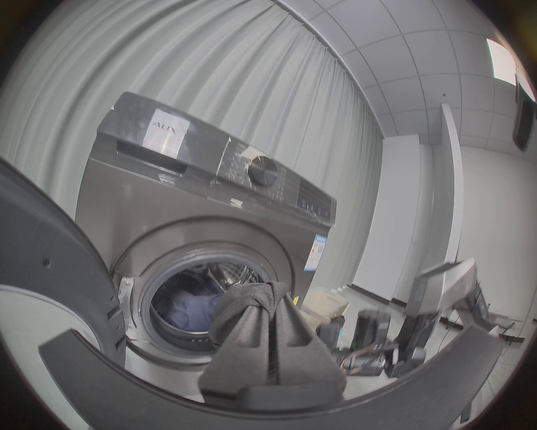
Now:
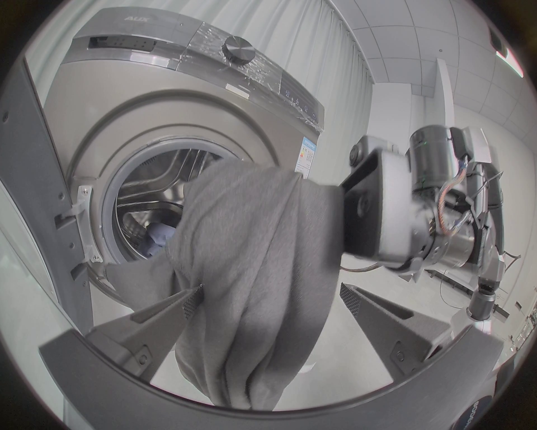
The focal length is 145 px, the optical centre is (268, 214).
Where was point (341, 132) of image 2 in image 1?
[353, 193]
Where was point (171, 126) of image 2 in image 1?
[204, 243]
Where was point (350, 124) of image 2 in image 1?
[363, 183]
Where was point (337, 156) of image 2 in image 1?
[349, 216]
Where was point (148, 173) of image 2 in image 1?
hidden
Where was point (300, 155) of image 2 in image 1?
[311, 251]
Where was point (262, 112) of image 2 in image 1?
[281, 225]
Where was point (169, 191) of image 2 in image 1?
hidden
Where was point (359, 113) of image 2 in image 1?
[371, 170]
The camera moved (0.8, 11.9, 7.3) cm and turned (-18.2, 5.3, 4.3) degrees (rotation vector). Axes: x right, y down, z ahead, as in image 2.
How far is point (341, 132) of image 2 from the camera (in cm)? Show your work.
Match in image 1: (353, 193)
Lens distortion: too large to triangulate
Depth by eye ≈ 144.9 cm
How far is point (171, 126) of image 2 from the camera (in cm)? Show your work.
Match in image 1: (204, 243)
Lens distortion: too large to triangulate
Depth by eye ≈ 17.8 cm
